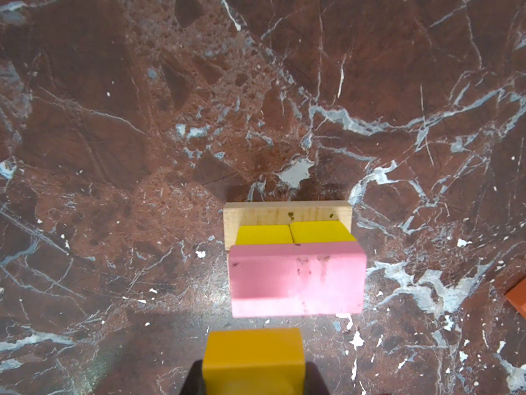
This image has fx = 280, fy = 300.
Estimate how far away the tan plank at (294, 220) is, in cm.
16.4
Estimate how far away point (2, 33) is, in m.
0.148
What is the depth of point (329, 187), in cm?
17.4
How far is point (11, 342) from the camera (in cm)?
20.2
